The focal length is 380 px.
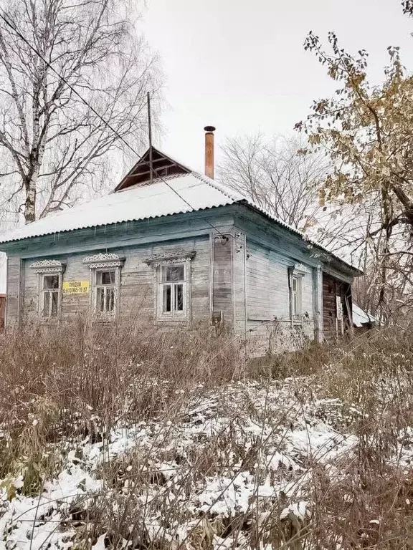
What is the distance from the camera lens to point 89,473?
2779mm

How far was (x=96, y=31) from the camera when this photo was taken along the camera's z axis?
1488cm

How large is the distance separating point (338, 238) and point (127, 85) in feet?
44.2

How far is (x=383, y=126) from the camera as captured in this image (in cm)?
548

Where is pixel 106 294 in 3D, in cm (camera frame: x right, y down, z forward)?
(-277, 55, 1052)

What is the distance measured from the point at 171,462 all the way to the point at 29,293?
10.6 m

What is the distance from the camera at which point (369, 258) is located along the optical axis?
6750mm

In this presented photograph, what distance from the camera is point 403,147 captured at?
16.9 feet

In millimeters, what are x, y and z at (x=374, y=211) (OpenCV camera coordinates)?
(3004, -1134, 6781)

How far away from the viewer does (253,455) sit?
197cm

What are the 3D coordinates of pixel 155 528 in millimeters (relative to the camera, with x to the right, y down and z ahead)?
(-285, 1411, 2113)

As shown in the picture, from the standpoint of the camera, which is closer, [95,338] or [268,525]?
[268,525]

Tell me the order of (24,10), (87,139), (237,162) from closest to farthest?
(24,10), (87,139), (237,162)

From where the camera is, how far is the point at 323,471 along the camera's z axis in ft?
7.00

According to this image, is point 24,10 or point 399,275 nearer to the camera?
point 399,275

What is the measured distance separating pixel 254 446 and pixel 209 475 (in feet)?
2.07

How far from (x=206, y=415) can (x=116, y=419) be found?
2.86 feet

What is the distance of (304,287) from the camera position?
42.6ft

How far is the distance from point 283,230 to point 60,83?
37.0 feet

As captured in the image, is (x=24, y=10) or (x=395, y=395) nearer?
(x=395, y=395)

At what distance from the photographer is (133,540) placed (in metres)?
2.02

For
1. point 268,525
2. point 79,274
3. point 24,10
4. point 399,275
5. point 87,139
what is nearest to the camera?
point 268,525

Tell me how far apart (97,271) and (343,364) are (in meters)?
7.30
